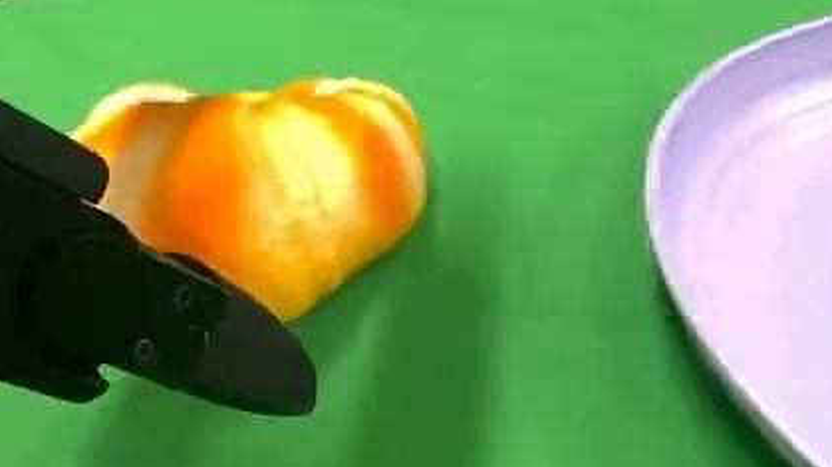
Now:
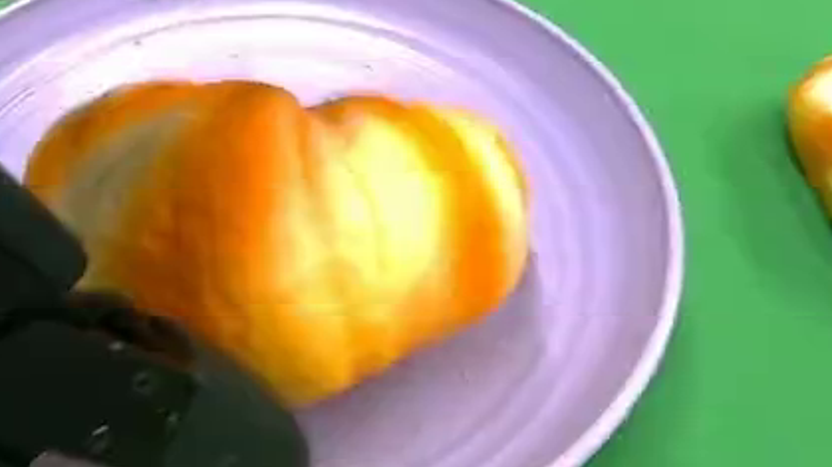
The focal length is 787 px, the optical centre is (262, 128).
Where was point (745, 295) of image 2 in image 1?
out of view
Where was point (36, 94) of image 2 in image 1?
[775, 141]
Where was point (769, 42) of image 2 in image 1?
out of view
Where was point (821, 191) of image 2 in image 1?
out of view
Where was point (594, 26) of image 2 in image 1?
out of view
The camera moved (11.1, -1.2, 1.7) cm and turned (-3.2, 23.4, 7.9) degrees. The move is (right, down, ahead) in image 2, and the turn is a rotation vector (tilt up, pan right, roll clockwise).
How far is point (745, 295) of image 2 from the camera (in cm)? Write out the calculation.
Match in image 1: out of view, so can't triangulate
Depth by eye: about 18.6 cm
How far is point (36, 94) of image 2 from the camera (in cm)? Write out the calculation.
Match in image 1: (775, 141)
Lens distortion: small
Corrected for the turn = (775, 141) rotated by (3.2, -23.4, -7.9) degrees = (393, 58)
Parallax in x = 393 - 36 = 357 px
Pixels from centre = 393 - 262 = 131 px
Depth = (focal length * move right - pixels from centre * move ahead) / parallax = (787 * 11.1 - 131 * 1.7) / 357 = (8735.7 - 222.7) / 357 = 8513 / 357 = 23.8 cm
